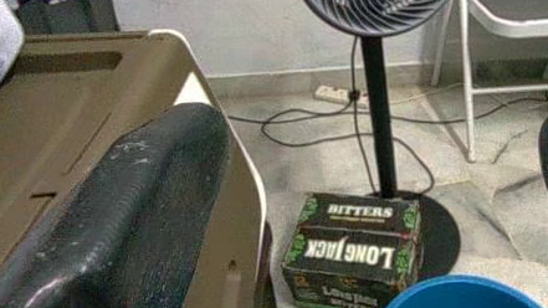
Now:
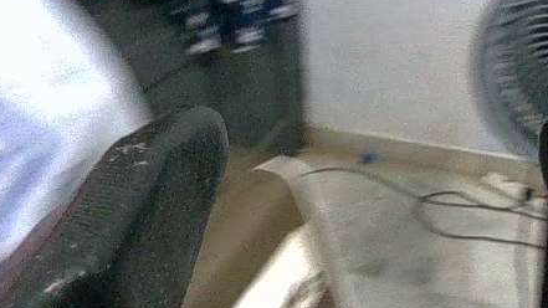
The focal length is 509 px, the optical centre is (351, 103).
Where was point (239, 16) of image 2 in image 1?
out of view
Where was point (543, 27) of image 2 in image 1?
out of view
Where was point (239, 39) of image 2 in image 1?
out of view
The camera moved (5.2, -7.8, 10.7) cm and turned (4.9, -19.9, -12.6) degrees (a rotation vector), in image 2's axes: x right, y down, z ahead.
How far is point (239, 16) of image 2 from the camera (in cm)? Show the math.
Same point in image 1: out of view, so can't triangulate
Estimated depth ≈ 91.4 cm
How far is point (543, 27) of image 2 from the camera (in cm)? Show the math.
Same point in image 1: out of view, so can't triangulate
Estimated depth ≈ 54.4 cm
